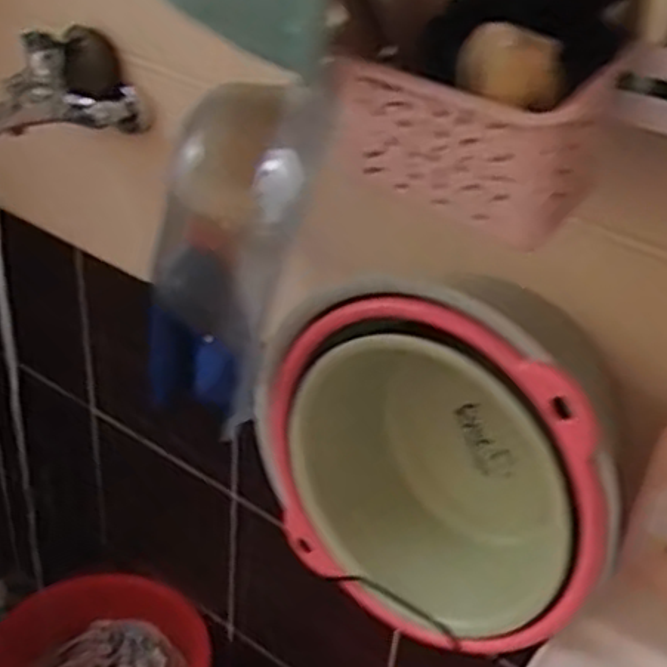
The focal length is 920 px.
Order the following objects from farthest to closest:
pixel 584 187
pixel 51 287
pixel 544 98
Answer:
pixel 51 287
pixel 584 187
pixel 544 98

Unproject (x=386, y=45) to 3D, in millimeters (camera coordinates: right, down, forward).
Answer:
(39, -208, 672)

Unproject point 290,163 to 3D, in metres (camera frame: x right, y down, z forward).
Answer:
(-0.036, -0.143, 0.784)

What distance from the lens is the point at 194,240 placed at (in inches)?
33.86

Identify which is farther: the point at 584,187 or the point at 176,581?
the point at 176,581

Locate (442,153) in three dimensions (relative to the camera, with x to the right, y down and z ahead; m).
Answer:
(0.076, -0.125, 0.642)

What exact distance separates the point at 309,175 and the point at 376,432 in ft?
1.051

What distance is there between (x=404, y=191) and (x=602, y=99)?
156 mm

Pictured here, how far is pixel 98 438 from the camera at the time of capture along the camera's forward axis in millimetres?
1566

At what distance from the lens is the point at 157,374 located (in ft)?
4.837

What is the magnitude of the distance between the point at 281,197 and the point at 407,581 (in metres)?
0.488

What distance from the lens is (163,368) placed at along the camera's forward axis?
1465 millimetres

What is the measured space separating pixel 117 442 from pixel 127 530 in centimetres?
17.9

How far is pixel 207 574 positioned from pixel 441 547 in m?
0.720

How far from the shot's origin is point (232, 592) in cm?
155.1

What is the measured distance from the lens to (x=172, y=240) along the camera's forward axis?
858 mm

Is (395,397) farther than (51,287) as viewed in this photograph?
No

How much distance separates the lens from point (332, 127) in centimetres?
72.1

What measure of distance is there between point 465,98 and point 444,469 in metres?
0.497

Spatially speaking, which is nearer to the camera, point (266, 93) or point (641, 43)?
point (641, 43)

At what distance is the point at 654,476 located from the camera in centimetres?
85.5

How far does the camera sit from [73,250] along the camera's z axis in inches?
55.02

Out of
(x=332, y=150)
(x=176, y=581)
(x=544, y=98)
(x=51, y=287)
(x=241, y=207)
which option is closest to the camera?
(x=544, y=98)
